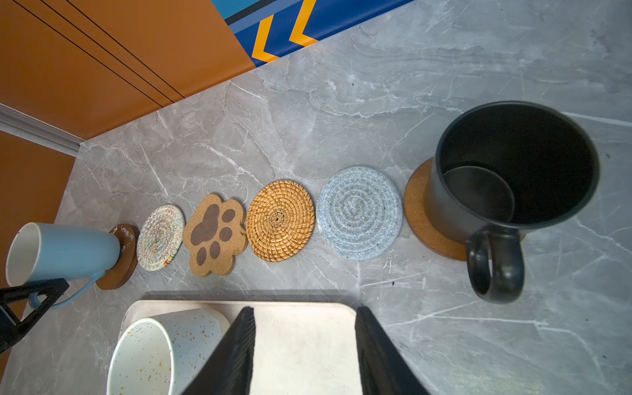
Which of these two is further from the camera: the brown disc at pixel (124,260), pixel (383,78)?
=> brown disc at pixel (124,260)
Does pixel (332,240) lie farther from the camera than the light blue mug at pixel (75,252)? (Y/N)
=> N
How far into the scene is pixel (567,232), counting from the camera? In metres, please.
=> 0.199
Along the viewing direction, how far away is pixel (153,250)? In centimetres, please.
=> 37.8
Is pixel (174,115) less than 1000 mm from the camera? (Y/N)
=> Y
